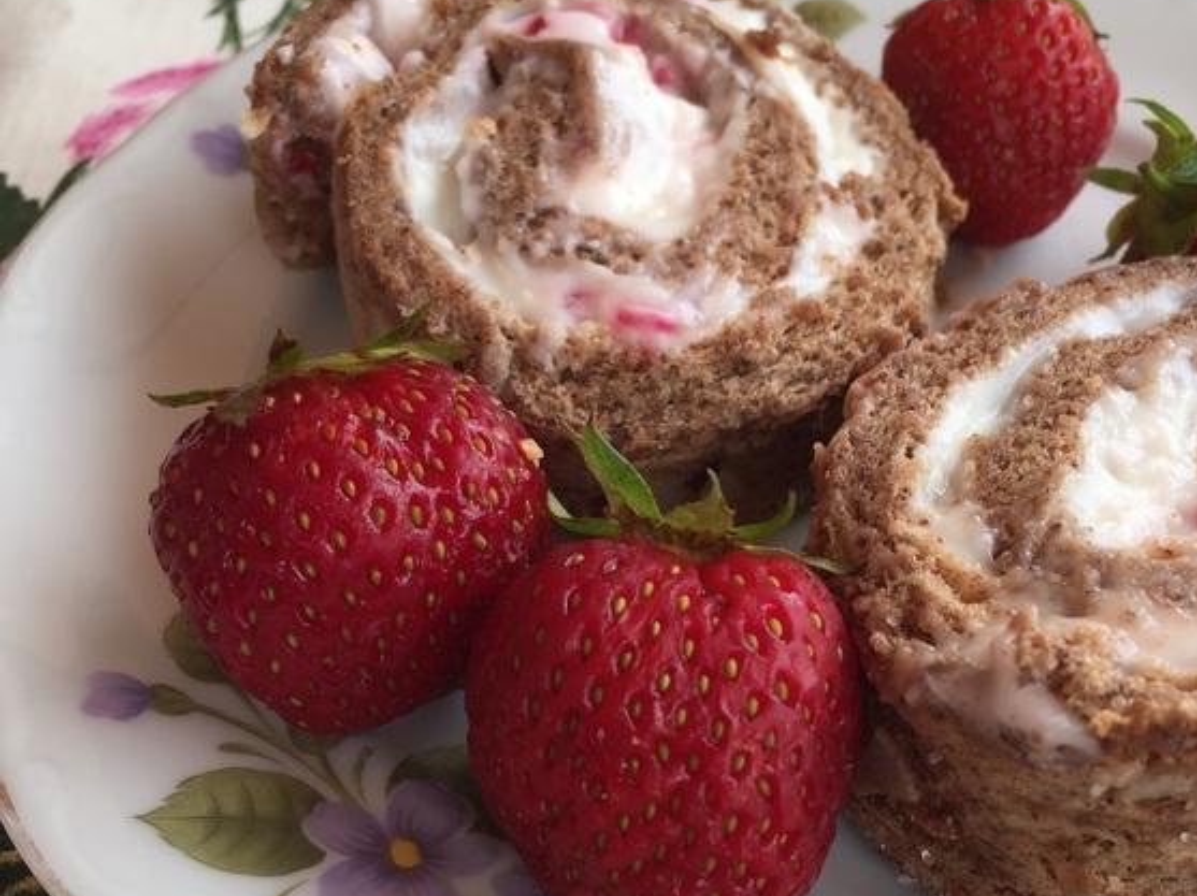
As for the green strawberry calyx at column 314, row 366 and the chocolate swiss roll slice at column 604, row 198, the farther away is the chocolate swiss roll slice.
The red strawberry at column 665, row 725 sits 8.0 inches from the camera.
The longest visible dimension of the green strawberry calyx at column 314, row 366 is 1.1 inches.
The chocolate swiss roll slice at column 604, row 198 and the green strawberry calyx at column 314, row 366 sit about 1.9 inches from each other.
